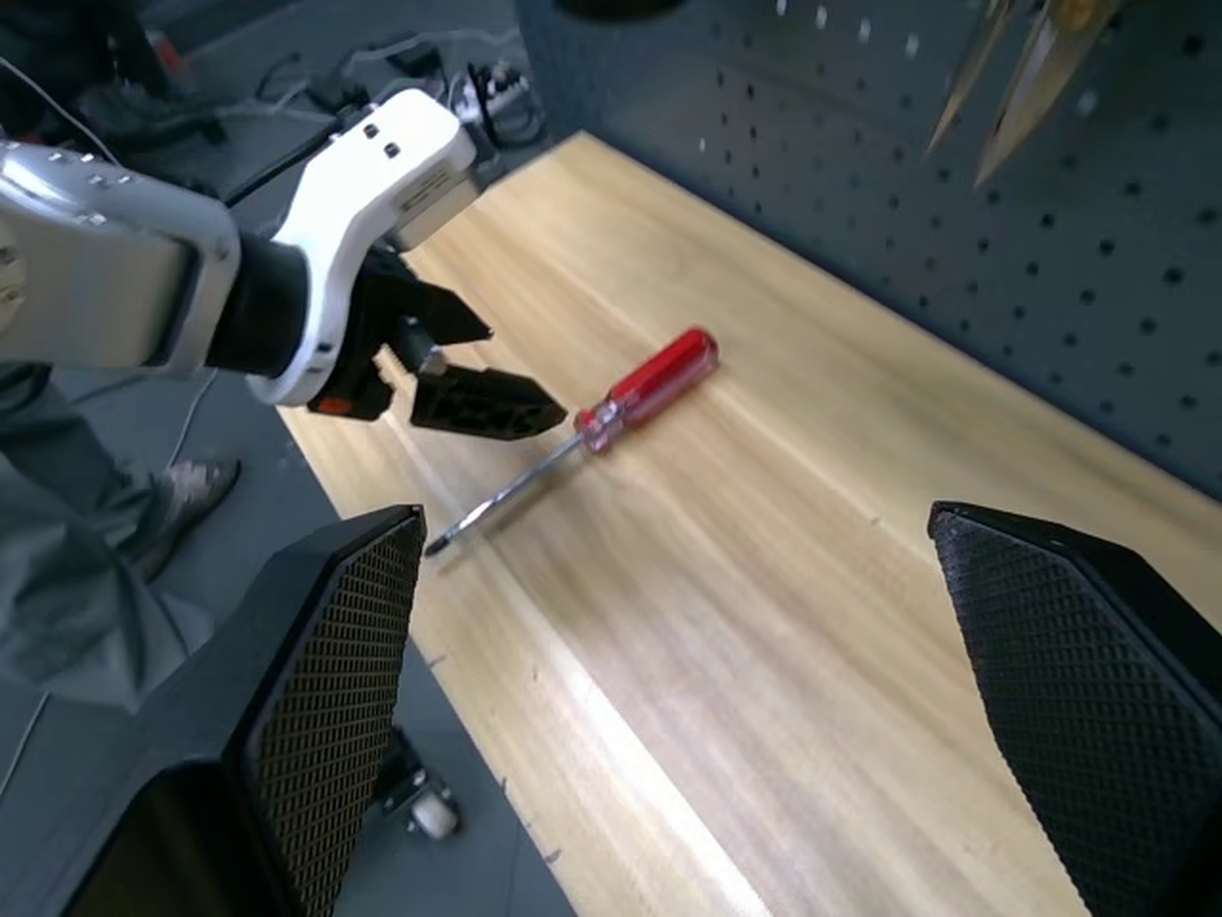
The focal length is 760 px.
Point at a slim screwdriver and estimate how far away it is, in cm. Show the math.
Location: (690, 358)
Edges: (430, 555), (715, 340)
Size in pixels = sqrt((715 - 430)^2 + (555 - 340)^2) = 357 px
Real size ≈ 18.0 cm
Depth = focal length * real size / size in pixels = 760 * 18.0 / 357 = 38.3 cm
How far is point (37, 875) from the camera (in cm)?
5.0
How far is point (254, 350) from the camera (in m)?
0.255
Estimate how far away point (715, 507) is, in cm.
35.3
